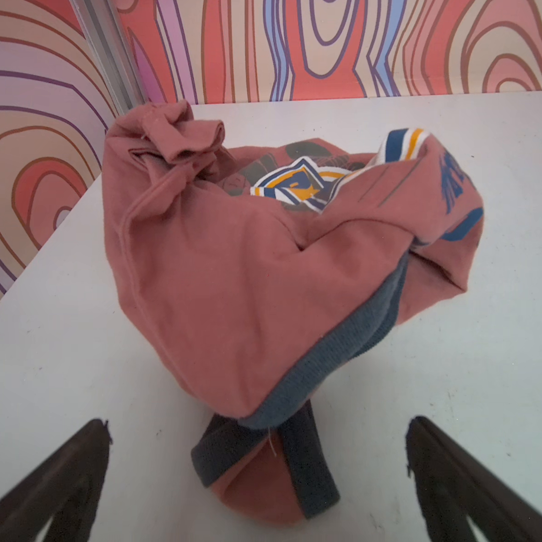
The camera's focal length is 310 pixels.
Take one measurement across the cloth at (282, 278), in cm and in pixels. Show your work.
Real size ≈ 20.5 cm
Edge pixels: (256, 517), (298, 142)
Size in pixels = √((298 - 256)² + (517 - 142)²) = 377 px
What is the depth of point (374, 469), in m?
0.142
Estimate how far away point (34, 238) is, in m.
0.325
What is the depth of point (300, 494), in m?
0.130
